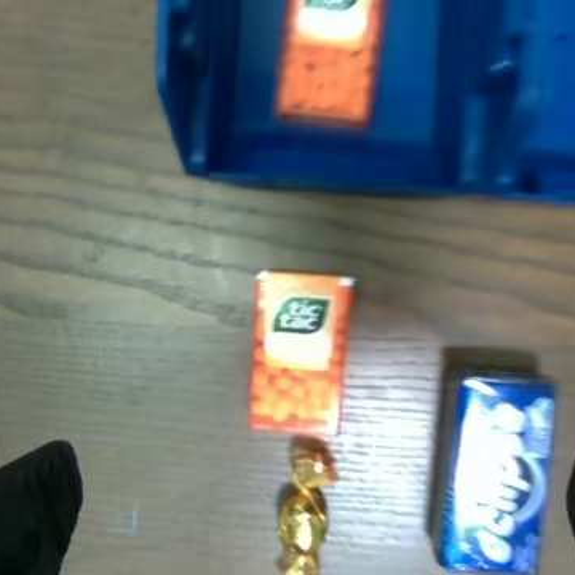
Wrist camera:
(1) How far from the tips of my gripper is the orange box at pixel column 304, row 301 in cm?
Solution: about 11.0 cm
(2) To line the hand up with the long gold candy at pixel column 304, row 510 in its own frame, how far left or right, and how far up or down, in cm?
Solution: left by 0.9 cm and down by 10.0 cm
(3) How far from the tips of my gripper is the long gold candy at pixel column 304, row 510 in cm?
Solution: about 12.7 cm
